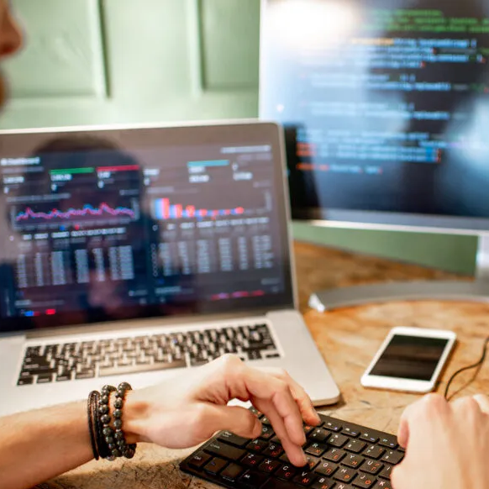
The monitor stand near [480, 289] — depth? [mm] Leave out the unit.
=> 1339
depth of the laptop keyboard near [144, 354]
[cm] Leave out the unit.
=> 113.2
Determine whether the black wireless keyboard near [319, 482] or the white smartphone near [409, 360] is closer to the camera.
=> black wireless keyboard
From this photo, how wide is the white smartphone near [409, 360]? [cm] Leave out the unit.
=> 7.2
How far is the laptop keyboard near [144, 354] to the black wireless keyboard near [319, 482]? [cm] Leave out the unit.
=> 28.9
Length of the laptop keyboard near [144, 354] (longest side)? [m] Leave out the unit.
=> 0.255
